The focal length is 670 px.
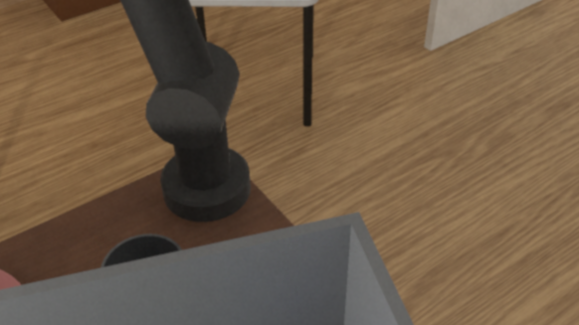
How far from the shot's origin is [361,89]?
223.8cm

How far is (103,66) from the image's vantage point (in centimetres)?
236.3

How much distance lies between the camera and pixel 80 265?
2.535 ft

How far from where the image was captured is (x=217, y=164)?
79.1 cm

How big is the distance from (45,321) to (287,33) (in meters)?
2.103

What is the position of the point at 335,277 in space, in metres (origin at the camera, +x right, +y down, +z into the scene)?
(0.039, 0.096, 0.564)

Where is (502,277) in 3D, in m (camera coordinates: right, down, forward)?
(0.527, 0.284, 1.667)

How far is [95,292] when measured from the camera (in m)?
0.494

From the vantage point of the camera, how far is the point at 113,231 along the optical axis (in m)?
0.811

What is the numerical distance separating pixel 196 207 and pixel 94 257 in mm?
132

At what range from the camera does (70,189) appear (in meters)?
1.911

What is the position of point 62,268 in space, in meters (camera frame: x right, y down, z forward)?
(-0.262, 0.122, 0.770)

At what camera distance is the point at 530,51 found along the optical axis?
2394 mm

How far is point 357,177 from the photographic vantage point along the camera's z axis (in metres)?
1.932
